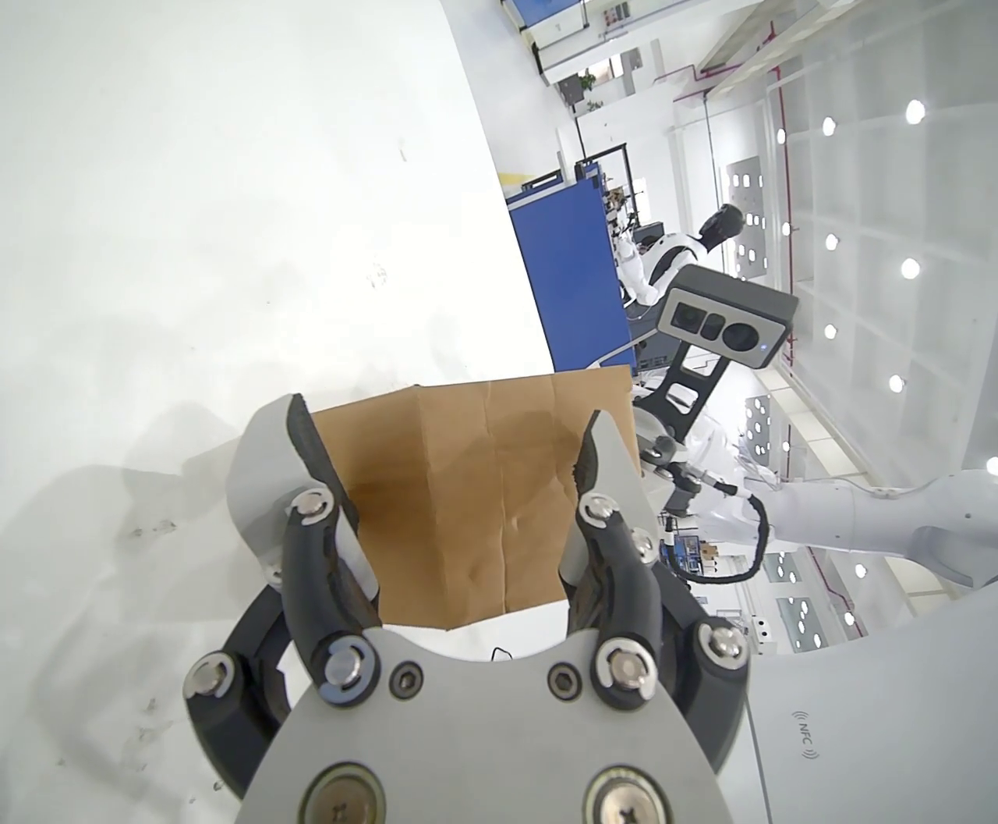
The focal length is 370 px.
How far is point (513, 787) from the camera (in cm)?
4.6
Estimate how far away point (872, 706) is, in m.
0.286
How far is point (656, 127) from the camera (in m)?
5.986
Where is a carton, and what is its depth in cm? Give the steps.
Pixel: (469, 507)
Endpoints: (468, 384), (527, 608)
Apparent span = √((527 - 468)² + (608 - 384)²) = 232 px
Actual span ≈ 8.4 cm
Distance = focal length × actual span / apparent span = 370 × 8.4 / 232 = 13.4 cm
